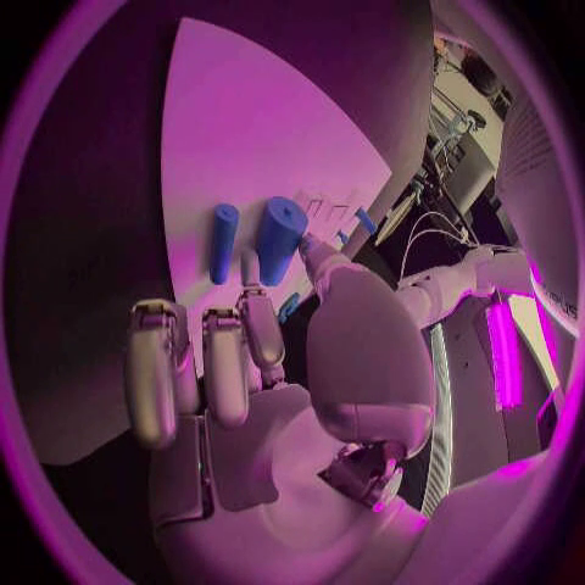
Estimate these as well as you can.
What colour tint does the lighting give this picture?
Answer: Purple or magenta
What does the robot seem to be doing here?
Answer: Handling blue pegs on a board
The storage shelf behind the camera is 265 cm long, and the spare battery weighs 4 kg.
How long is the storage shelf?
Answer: The storage shelf is 265 cm long.
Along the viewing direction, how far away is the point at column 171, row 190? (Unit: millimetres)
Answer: 62mm
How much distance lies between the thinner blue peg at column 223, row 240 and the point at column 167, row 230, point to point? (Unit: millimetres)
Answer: 34mm
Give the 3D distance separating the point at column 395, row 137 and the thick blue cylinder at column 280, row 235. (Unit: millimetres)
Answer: 242mm
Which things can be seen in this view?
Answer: A robot hand with jointed fingers, blue cylinders, a pale board, another robot arm, white cables and some cluttered equipment in the background.
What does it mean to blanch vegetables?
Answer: Boil briefly, then chill in ice water
